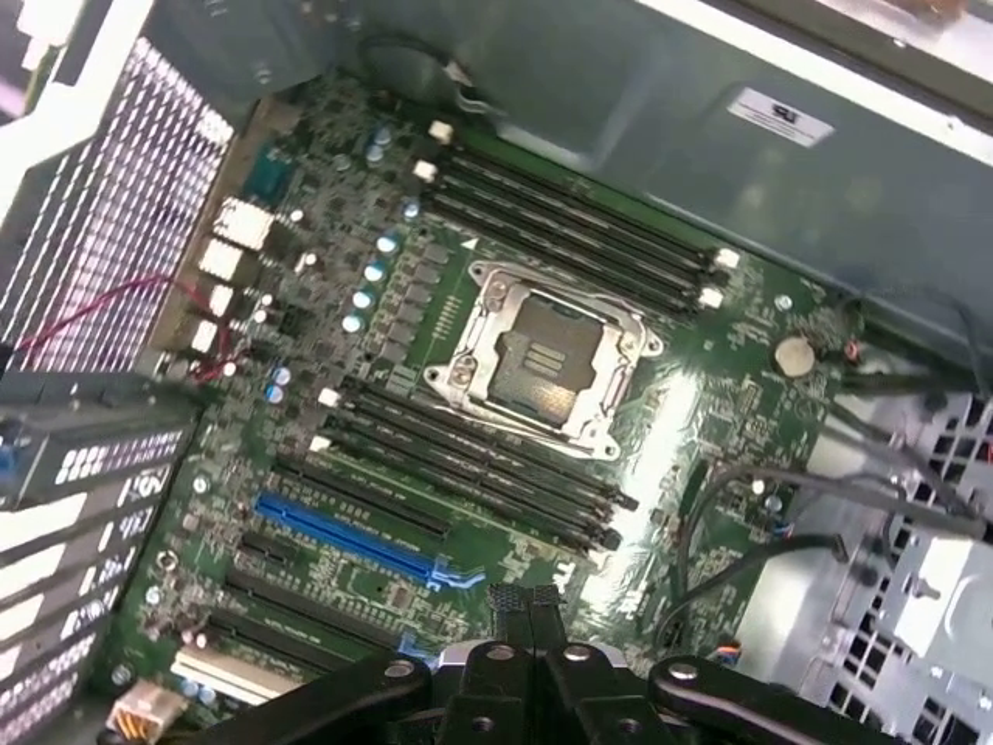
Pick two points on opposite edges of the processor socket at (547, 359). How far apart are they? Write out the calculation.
Actual size ≈ 8.4 cm
Endpoints: (464, 328), (625, 389)
Apparent size = √((625 - 464)² + (389 - 328)²) = 172 px
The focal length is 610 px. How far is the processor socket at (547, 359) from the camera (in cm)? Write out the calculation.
Depth = focal length × actual size / apparent size = 610 × 8.4 / 172 = 29.8 cm
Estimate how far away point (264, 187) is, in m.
0.289
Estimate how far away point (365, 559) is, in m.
0.299
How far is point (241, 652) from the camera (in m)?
0.295
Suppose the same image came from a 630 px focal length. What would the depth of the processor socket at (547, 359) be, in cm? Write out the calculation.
Depth = focal length × actual size / apparent size = 630 × 8.4 / 172 = 30.8 cm
